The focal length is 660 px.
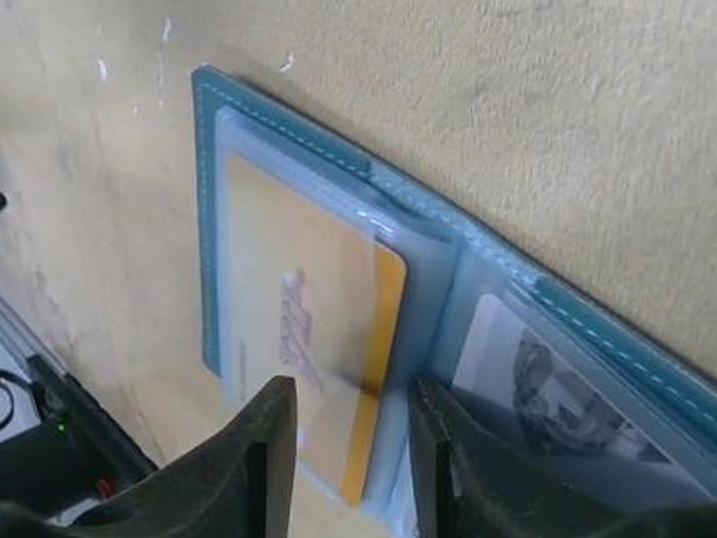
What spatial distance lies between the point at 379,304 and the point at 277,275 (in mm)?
34

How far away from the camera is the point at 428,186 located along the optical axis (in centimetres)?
13.0

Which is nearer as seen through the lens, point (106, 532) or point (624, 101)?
point (106, 532)

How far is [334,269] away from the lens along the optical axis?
140 millimetres

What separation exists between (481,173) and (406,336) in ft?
0.12

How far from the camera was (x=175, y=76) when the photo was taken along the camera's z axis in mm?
191

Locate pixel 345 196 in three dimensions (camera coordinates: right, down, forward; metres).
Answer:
(-0.002, -0.014, 0.130)

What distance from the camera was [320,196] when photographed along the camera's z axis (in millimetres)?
135

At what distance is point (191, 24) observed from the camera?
0.17m

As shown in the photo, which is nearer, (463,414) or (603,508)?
(603,508)

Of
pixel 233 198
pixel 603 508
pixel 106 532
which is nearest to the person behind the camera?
pixel 106 532

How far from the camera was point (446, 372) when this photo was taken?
134 mm

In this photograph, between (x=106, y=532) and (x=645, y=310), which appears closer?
(x=106, y=532)

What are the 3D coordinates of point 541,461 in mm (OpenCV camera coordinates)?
(33, 35, 118)

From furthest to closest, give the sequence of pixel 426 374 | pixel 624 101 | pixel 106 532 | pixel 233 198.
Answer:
pixel 233 198
pixel 426 374
pixel 624 101
pixel 106 532

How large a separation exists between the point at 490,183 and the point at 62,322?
373 millimetres

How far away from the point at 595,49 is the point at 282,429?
0.08 metres

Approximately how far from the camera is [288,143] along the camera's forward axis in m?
0.14

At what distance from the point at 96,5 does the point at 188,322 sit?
11.2cm

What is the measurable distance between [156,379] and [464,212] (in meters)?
0.23

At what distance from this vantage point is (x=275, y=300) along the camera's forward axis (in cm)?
16.2

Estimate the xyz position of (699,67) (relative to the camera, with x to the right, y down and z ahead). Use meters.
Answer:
(0.044, -0.026, 0.085)

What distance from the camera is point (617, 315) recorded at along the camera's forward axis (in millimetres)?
107
